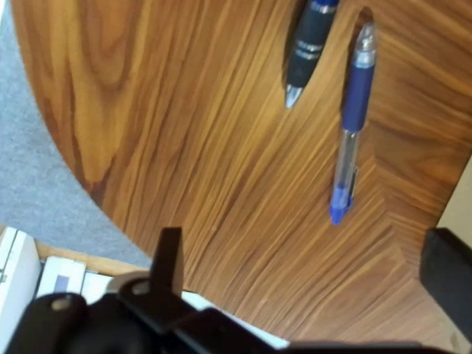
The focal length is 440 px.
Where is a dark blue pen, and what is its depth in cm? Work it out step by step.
Pixel: (311, 40)
Opposite edges: (294, 32), (325, 43)
Apparent size = sqrt((325 - 294)^2 + (43 - 32)^2) = 33 px
Actual size: about 1.4 cm
Distance = focal length * actual size / apparent size = 440 * 1.4 / 33 = 18.7 cm
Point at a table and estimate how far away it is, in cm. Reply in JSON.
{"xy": [204, 173], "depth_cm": 26.4}
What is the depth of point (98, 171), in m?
0.26
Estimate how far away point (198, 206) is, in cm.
28.9
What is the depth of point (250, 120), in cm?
23.1
